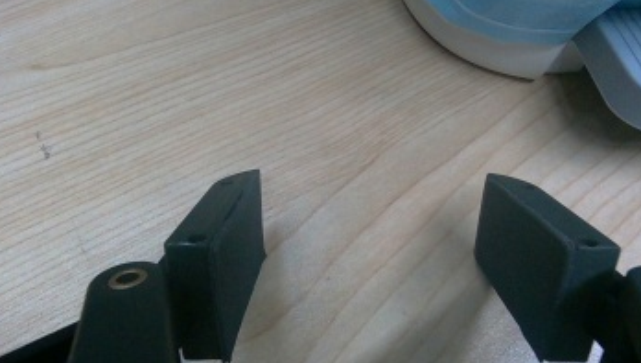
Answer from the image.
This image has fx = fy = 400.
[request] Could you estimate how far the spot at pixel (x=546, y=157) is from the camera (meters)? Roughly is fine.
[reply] 0.12 m
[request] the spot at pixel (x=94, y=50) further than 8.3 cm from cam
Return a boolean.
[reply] true
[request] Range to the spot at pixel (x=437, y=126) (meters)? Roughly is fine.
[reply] 0.13 m
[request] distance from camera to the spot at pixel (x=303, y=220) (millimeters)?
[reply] 110 mm
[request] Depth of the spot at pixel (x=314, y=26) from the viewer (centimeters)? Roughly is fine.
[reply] 15 cm
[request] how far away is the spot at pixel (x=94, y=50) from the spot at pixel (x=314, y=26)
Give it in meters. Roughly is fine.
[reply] 0.08 m
